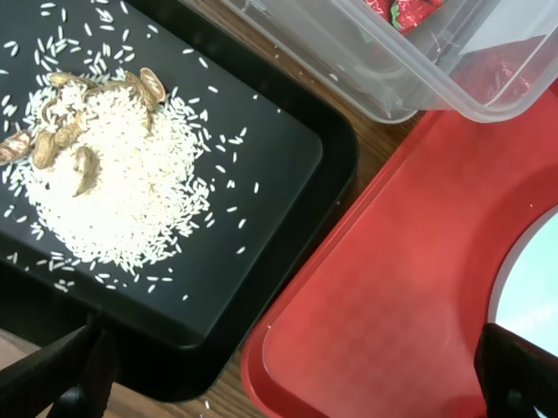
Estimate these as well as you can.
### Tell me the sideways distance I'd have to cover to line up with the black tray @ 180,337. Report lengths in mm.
left 74

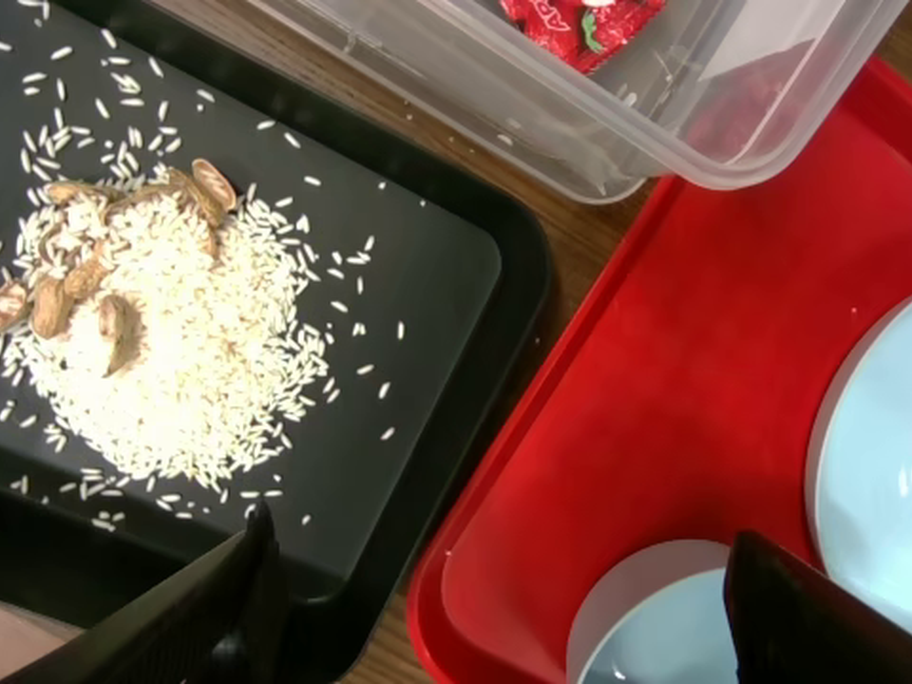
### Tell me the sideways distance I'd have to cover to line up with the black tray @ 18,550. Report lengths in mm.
left 167

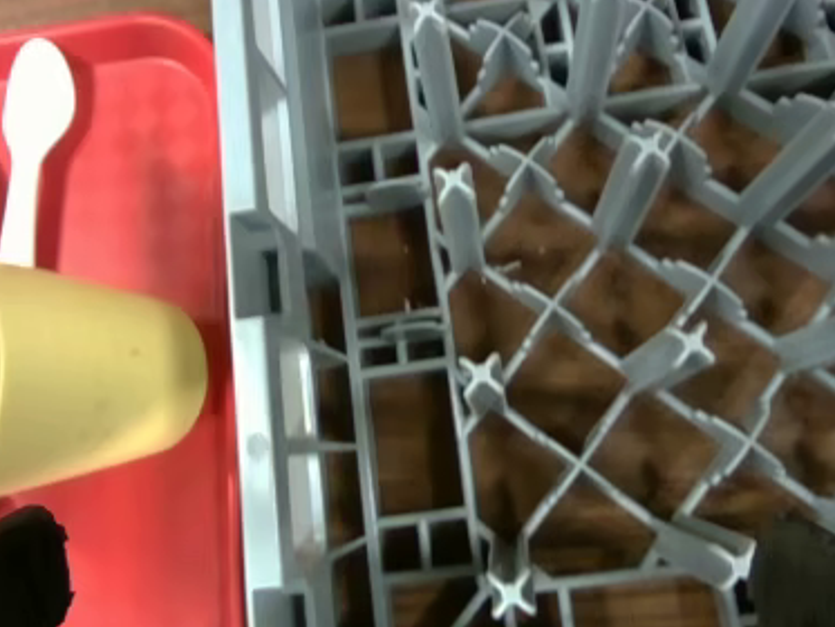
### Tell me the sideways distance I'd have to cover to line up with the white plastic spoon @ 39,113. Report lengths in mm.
left 162

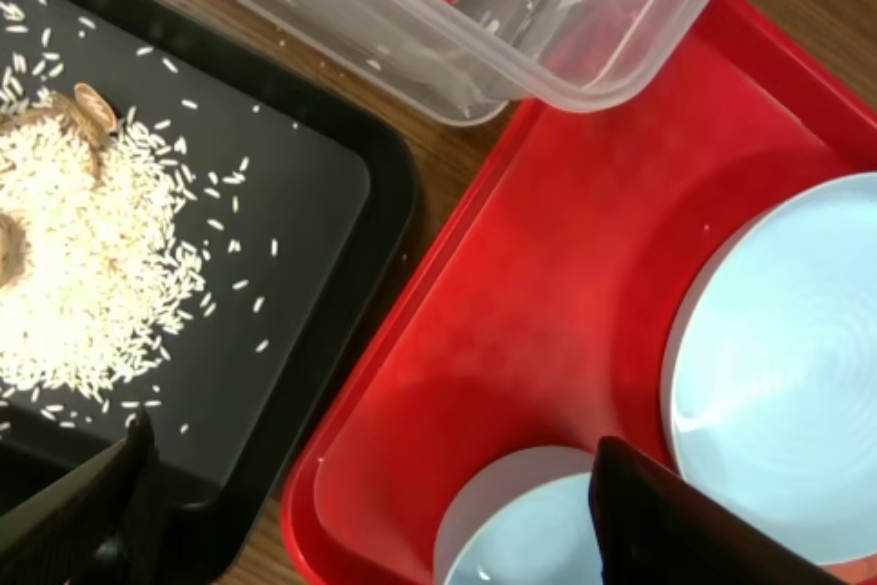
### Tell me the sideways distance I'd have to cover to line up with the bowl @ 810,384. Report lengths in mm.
right 210

